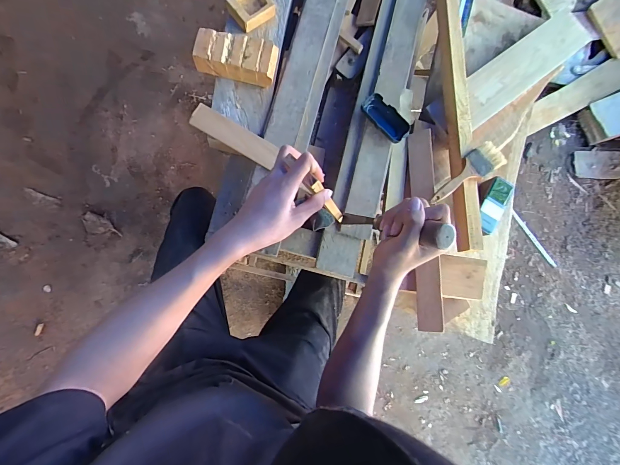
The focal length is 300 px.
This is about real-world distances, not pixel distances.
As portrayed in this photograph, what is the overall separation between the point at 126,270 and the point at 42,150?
565 mm

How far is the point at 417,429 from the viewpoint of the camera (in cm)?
120.3

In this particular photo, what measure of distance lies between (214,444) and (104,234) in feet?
3.651

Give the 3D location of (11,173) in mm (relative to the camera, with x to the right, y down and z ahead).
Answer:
(-1130, -224, 1147)

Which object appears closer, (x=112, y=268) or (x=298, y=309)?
(x=298, y=309)

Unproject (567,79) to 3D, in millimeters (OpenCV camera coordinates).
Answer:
(1142, -677, 1341)

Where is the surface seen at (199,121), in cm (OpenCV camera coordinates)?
(-21.9, -22.0, 59.8)

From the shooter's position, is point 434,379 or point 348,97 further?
point 434,379

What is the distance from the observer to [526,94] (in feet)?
2.411

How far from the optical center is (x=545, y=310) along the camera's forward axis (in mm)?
1288

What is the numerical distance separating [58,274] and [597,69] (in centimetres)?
239.4

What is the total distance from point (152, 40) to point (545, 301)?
6.566 feet

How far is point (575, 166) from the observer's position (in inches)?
53.91

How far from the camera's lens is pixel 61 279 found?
113.9cm

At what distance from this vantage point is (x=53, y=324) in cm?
110.9

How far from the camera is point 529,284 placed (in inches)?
51.46

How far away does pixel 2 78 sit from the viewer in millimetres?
1176

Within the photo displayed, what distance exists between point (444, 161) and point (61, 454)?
2.454 ft

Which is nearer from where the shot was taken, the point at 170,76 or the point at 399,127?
the point at 399,127

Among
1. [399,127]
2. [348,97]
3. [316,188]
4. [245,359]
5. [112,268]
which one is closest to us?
[316,188]

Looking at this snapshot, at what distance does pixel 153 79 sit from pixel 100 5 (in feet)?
1.236

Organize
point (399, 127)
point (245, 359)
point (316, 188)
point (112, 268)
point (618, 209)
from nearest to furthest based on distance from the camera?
point (316, 188)
point (245, 359)
point (399, 127)
point (112, 268)
point (618, 209)

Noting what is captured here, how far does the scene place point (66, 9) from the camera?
1239mm
